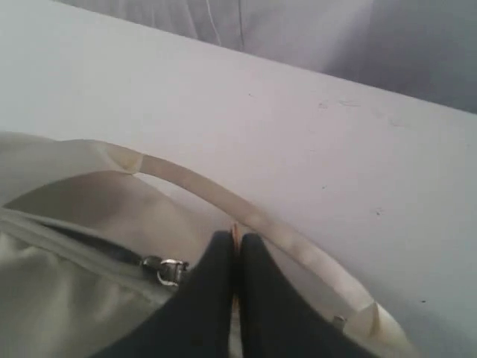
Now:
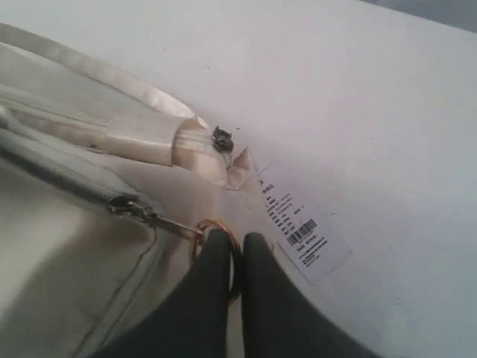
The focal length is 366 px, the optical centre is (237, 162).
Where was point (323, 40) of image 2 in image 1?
out of view
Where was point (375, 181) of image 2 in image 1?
out of view
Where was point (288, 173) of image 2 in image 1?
out of view
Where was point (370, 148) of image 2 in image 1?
out of view
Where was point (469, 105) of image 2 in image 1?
out of view
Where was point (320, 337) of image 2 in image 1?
on the gripper
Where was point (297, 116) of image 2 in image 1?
out of view
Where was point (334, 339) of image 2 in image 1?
on the gripper
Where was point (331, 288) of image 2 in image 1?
out of view
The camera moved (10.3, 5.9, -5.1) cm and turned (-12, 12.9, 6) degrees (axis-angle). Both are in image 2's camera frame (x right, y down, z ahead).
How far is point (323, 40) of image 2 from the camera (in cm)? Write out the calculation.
Same point in image 1: out of view, so can't triangulate
Depth ~ 40.0 cm
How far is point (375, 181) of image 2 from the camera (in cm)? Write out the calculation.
Same point in image 1: out of view, so can't triangulate
Depth ~ 35.7 cm
